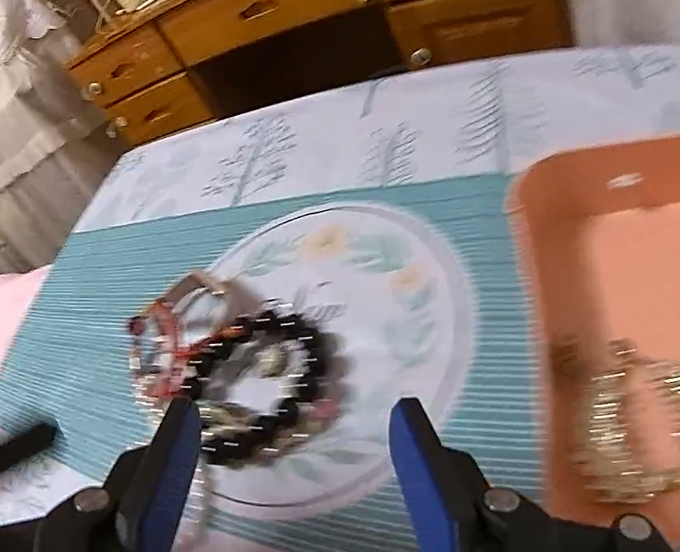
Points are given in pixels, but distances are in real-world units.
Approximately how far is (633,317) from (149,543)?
0.695 feet

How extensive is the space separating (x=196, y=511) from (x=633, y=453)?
21.0cm

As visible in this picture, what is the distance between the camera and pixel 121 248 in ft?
1.33

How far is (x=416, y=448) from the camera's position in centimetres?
9.5

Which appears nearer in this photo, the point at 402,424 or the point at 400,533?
the point at 402,424

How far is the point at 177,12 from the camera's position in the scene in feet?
2.92

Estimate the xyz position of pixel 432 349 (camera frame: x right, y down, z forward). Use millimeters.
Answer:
(45, 36, 228)

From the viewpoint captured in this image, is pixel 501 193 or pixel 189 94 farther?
pixel 189 94

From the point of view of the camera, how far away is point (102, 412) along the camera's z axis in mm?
286

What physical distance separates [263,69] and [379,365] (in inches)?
44.84

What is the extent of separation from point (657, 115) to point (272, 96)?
1130 millimetres

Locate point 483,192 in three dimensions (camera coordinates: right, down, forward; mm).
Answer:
(88, -51, 276)

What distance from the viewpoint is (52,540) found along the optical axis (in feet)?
0.19

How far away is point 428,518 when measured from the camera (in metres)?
0.08

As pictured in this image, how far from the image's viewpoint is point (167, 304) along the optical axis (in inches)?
12.01

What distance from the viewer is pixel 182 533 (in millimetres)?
210

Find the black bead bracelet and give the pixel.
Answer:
[278, 379]

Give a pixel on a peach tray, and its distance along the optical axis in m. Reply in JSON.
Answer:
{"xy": [672, 248], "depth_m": 0.200}

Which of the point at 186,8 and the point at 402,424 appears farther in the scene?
the point at 186,8
